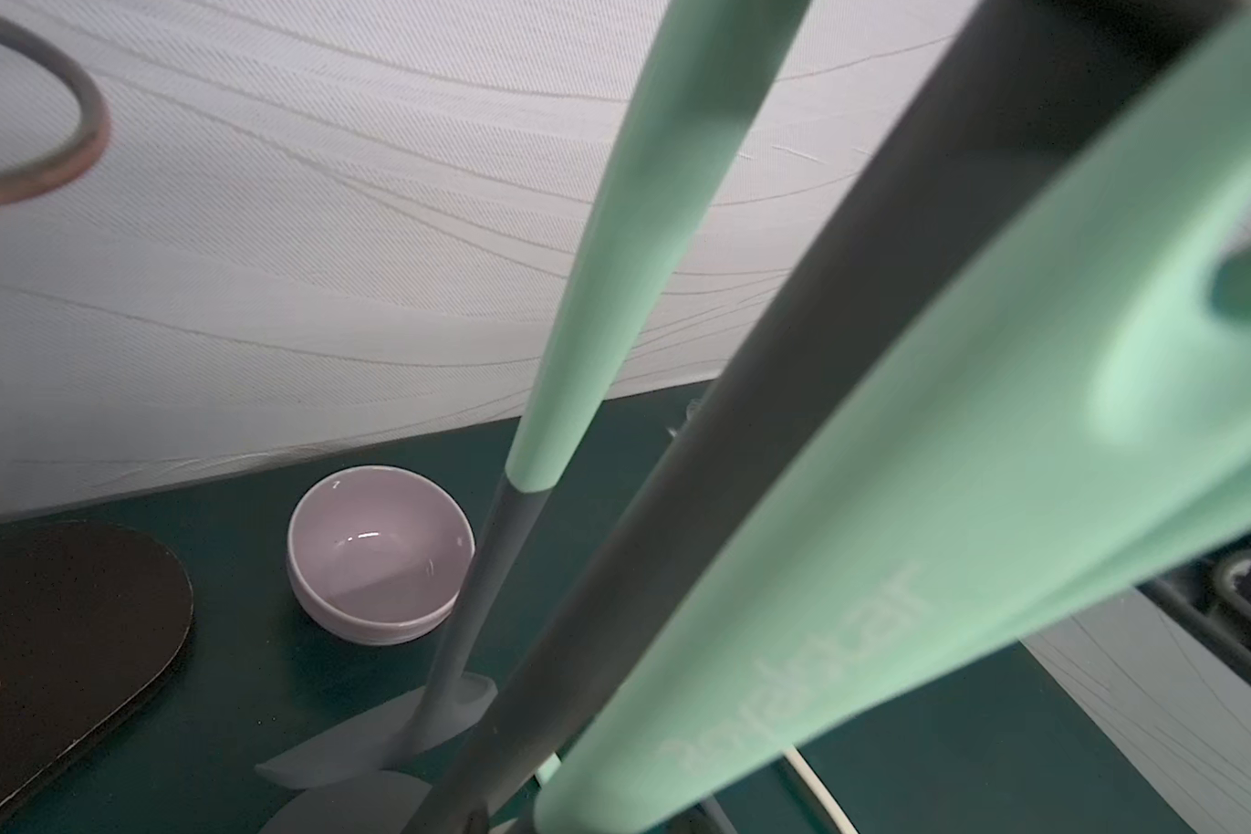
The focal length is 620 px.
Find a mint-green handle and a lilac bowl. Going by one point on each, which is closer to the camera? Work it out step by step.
Mint-green handle: at (675, 128), depth ≈ 8.6 cm
Lilac bowl: at (378, 554), depth ≈ 42.0 cm
Depths: 8.6 < 42.0
Closer: mint-green handle
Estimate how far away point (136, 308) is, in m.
0.328
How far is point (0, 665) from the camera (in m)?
0.308
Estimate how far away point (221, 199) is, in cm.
31.3
